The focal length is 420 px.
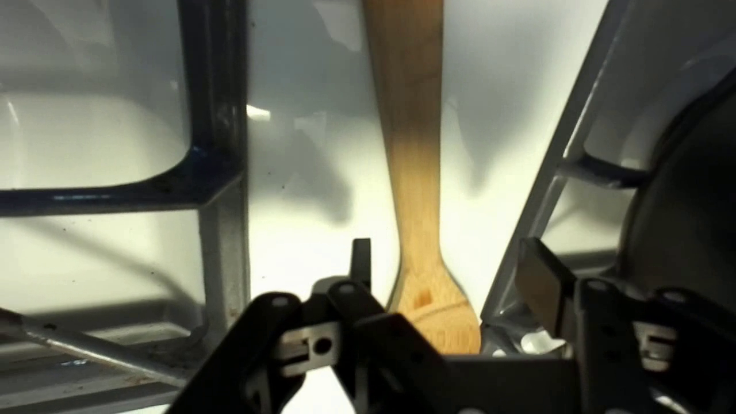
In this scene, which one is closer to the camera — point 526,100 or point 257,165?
point 257,165

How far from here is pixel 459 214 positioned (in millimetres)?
219

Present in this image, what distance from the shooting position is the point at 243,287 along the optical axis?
0.623 ft

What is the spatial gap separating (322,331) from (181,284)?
0.11m

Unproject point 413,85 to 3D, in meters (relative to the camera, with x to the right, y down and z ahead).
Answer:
(0.017, -0.050, 0.170)

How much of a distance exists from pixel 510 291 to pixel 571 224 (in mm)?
54

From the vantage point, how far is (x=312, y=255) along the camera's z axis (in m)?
0.20

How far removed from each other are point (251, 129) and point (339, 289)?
75 mm

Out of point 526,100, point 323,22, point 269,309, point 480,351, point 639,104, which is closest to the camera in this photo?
point 269,309

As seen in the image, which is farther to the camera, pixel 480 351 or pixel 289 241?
pixel 480 351

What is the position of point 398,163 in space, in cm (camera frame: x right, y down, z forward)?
(1.2, -2.1, 18.8)

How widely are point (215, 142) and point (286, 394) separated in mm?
87

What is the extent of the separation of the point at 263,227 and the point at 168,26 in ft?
0.28

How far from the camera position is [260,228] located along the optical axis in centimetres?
18.5

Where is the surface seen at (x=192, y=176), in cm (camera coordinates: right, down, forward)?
(-6.1, -1.1, 14.5)

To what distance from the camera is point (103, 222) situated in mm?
172

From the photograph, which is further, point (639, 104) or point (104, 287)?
point (639, 104)

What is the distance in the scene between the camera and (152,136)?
6.22 inches

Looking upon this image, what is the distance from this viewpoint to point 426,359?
0.09 metres

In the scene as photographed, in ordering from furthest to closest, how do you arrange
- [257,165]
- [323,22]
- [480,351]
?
[480,351] → [257,165] → [323,22]

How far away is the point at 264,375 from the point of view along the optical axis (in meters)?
0.09

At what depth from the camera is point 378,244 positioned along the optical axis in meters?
0.21

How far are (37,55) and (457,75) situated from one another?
148 millimetres
